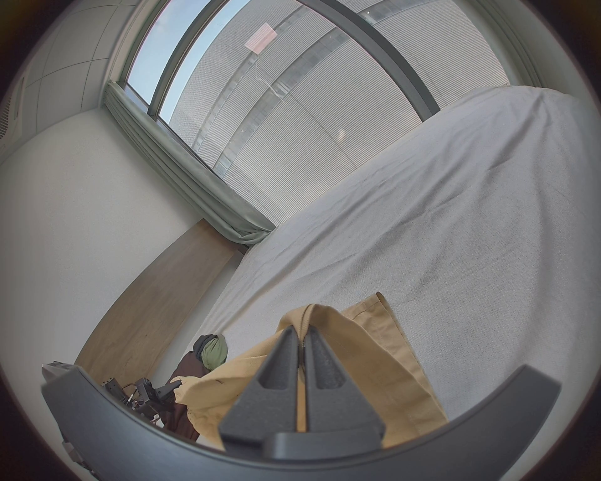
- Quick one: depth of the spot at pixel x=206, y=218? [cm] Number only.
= 117.4
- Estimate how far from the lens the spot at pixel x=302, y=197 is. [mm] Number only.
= 1160
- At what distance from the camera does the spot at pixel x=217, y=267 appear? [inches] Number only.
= 43.8
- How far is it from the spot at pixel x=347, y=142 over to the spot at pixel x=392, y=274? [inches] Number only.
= 36.8
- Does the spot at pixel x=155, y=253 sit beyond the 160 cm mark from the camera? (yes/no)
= No.
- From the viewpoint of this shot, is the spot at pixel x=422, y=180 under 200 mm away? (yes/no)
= No.
